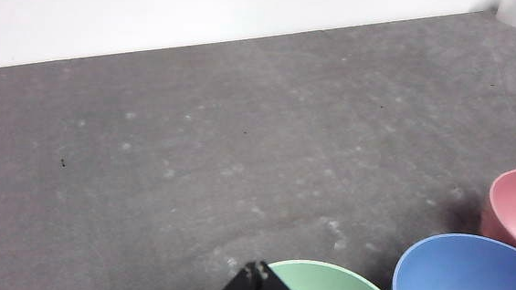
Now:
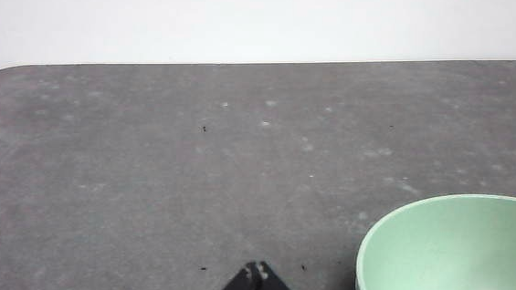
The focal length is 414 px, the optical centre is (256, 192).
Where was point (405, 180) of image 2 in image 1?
[254, 200]
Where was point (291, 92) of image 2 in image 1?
[151, 96]
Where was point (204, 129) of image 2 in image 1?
[62, 163]
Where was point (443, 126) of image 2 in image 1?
[289, 127]
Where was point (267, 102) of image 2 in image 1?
[126, 114]
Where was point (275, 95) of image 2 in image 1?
[134, 102]
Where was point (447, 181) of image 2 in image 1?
[288, 195]
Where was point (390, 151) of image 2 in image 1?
[243, 167]
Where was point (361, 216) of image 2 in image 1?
[215, 252]
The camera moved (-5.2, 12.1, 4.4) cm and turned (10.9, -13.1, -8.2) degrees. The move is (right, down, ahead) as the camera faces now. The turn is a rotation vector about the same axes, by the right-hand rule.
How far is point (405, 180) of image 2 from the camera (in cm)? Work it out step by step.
Same point in image 1: (254, 200)
Lens distortion: small
With the camera's turn undone = (254, 200) rotated by (-10.9, 13.1, 8.2) degrees = (344, 288)
Disparity in y = 288 - 180 = 108 px
Pixels from centre = 288 - 192 = 96 px
Depth = (focal length * move down - pixels from centre * move ahead) / disparity = (414 * 12.1 - 96 * 4.4) / 108 = (5009.4 - 422.4) / 108 = 4587 / 108 = 42.5 cm
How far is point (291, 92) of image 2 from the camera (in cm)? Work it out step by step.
Same point in image 1: (151, 96)
Lens distortion: small
With the camera's turn undone = (151, 96) rotated by (-10.9, 13.1, 8.2) degrees = (258, 171)
Disparity in y = 171 - 92 = 79 px
Pixels from centre = 171 - 192 = -21 px
Depth = (focal length * move down - pixels from centre * move ahead) / disparity = (414 * 12.1 - (-21) * 4.4) / 79 = (5009.4 - (-92.4)) / 79 = 5101.8 / 79 = 64.6 cm
